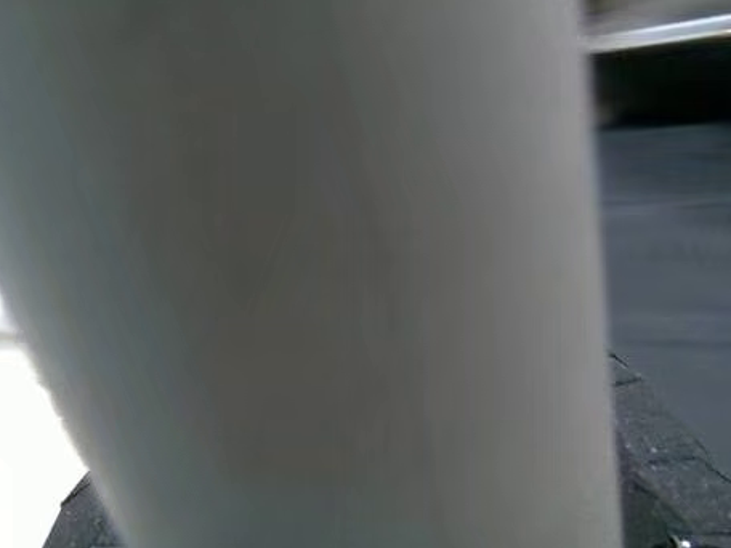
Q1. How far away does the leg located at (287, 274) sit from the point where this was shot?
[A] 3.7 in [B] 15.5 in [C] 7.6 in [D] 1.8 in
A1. D

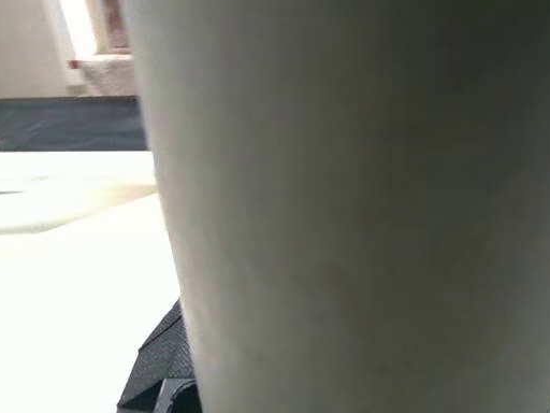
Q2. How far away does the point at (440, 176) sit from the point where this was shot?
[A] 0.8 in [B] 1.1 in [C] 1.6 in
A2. C

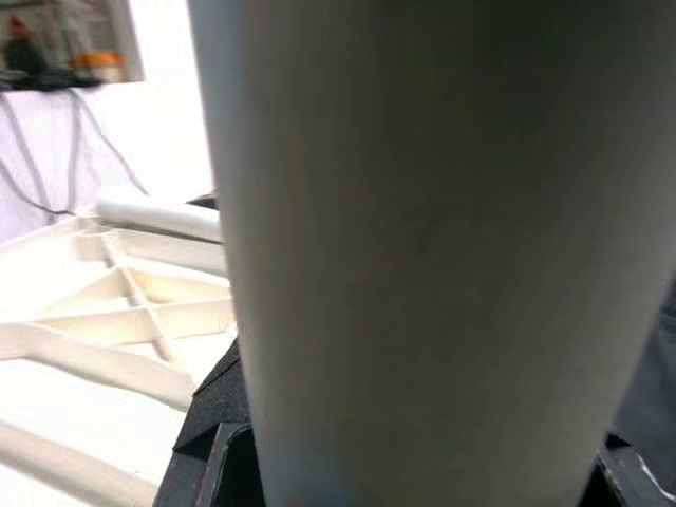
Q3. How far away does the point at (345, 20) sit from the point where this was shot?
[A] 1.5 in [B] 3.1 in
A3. A

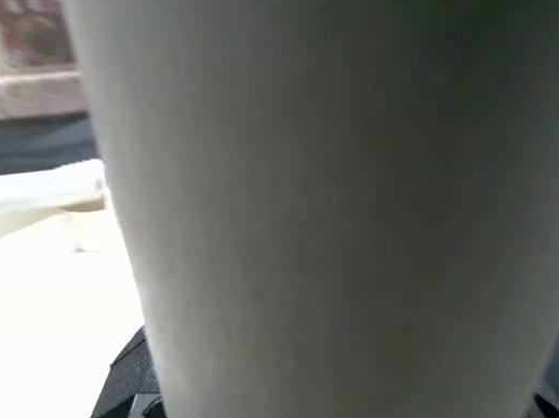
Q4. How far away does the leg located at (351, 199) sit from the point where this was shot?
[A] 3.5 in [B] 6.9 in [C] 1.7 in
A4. C

